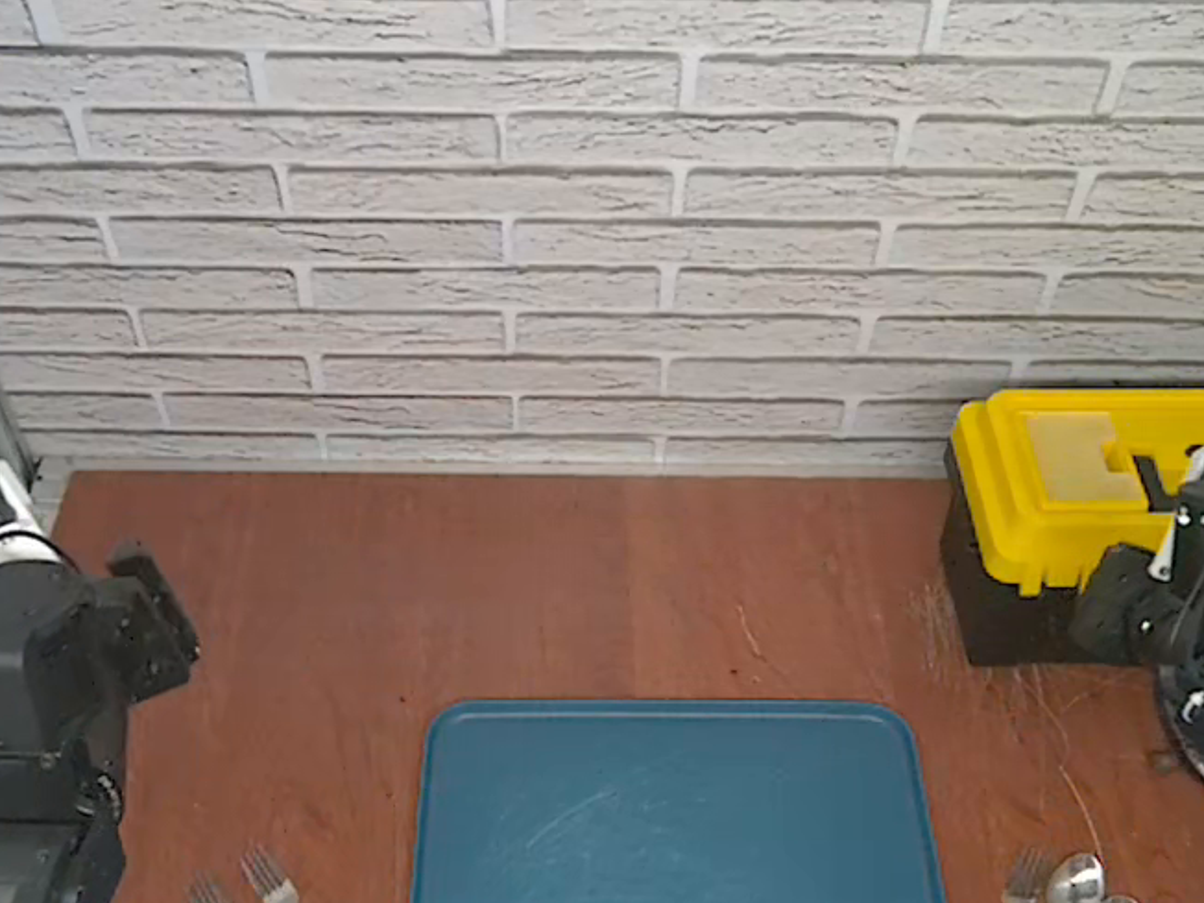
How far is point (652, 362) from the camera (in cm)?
117.4
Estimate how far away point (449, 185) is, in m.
1.040
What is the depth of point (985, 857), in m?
0.987
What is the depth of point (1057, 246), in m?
1.087
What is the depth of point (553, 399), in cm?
120.8
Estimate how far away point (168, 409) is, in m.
1.227
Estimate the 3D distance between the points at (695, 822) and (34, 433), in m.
0.725
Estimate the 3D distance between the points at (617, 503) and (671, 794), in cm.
31.6
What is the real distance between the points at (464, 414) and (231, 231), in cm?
25.9
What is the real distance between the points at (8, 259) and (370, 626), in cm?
41.9
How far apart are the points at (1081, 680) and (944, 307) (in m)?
0.331
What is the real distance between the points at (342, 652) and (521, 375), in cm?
29.2
